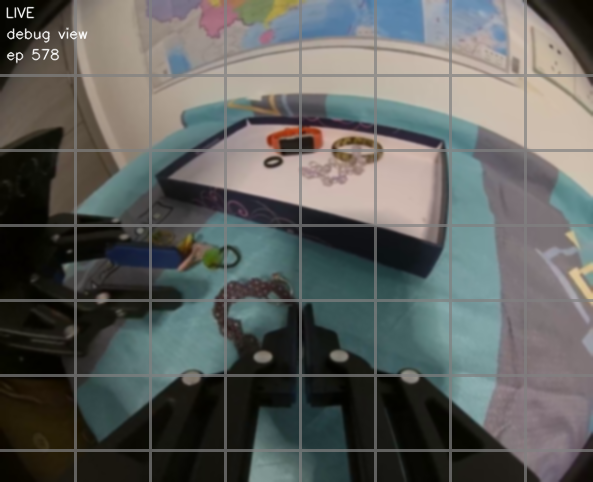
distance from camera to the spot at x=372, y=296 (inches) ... 5
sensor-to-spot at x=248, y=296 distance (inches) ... 6
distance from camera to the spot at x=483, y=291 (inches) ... 5
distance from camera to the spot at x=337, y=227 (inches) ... 6
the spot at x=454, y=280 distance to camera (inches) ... 5
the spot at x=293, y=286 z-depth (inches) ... 6
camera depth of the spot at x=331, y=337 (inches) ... 4
